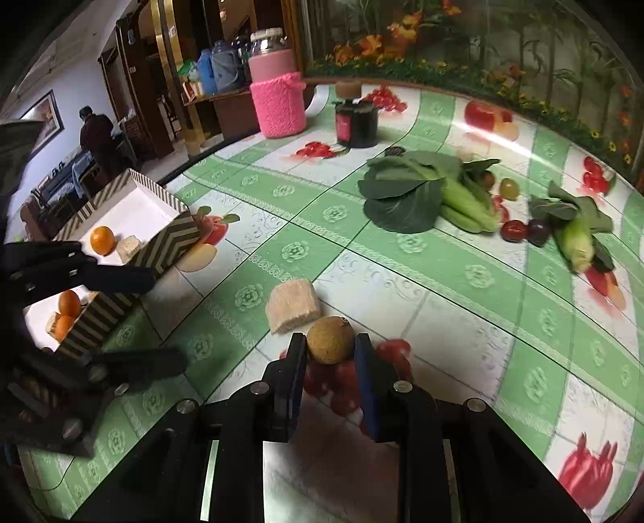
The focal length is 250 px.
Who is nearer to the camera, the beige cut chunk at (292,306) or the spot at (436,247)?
beige cut chunk at (292,306)
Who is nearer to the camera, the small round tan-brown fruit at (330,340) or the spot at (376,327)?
small round tan-brown fruit at (330,340)
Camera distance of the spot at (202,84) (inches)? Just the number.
44.5
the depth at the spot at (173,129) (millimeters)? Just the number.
3095
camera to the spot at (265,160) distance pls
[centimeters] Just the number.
29.3
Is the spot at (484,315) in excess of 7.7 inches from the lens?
nope
